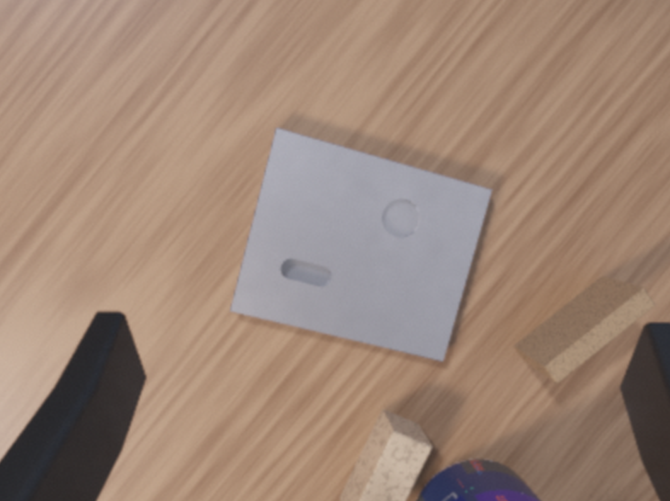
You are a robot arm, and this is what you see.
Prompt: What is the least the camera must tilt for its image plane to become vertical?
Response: 82°

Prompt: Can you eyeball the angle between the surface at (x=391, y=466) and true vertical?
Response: 90°

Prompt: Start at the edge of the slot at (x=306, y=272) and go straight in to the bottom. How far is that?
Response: 1 cm

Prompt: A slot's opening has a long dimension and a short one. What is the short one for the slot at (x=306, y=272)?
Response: 1 cm

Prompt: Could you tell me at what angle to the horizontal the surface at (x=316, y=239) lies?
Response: 0°

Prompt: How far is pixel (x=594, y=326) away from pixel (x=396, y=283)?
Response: 10 cm

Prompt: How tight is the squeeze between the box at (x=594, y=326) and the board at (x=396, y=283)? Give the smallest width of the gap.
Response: 4 cm

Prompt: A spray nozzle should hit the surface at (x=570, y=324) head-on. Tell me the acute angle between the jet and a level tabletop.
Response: 0°

